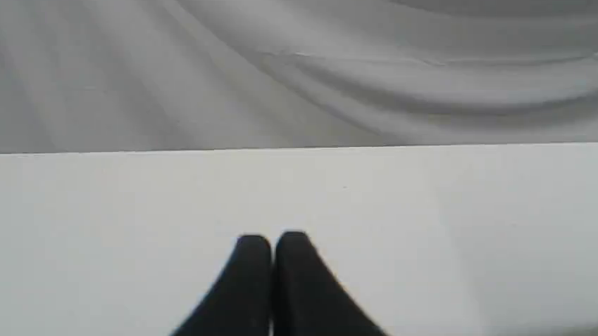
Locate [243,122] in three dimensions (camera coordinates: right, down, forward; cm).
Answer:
(-12.6, -10.3, 142.7)

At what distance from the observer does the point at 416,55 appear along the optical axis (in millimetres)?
1318

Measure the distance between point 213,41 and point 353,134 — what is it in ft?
1.220

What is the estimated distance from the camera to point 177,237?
0.560m

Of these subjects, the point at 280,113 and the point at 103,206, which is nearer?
the point at 103,206

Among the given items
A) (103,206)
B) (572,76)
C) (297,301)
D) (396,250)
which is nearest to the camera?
(297,301)

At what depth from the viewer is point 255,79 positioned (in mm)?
1387

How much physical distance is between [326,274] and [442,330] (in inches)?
14.65

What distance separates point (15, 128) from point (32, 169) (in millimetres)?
829

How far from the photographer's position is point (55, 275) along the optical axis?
0.514 meters

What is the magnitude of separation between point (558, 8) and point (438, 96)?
28.2 cm

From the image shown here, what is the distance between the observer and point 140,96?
1399 millimetres

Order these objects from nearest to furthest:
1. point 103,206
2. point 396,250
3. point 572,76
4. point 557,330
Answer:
point 557,330 < point 396,250 < point 103,206 < point 572,76

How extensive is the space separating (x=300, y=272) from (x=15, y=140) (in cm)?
151.0

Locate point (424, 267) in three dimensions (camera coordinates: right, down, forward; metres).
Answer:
(0.098, 0.078, 0.513)

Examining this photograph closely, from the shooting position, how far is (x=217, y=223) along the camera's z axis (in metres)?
0.581

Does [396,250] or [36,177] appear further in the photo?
[36,177]

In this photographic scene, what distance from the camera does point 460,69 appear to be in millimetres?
1323

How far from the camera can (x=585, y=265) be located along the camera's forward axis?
0.512 metres

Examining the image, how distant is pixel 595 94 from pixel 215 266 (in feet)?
3.529

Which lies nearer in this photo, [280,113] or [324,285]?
[324,285]

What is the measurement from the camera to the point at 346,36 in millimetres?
1316

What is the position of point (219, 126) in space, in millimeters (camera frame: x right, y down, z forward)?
(-181, -93, 1429)
